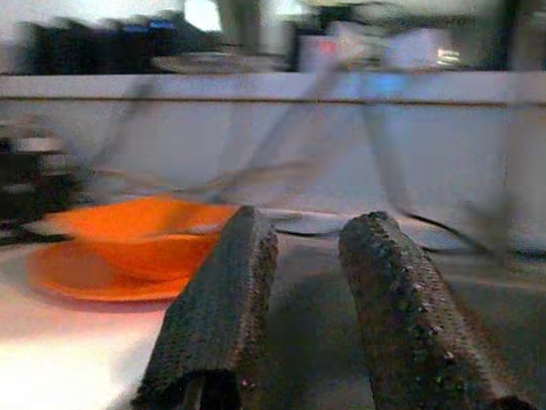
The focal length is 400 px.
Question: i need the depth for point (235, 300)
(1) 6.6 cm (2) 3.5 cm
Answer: 1

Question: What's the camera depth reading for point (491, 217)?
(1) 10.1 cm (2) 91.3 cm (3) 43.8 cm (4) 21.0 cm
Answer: 3

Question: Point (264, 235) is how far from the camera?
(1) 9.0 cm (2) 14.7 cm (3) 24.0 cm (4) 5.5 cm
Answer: 1

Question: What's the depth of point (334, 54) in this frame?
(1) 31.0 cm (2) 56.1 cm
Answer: 2

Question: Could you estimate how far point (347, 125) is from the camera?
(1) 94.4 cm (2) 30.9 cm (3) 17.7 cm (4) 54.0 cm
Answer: 4

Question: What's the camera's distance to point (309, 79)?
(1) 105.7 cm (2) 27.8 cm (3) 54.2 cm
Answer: 3

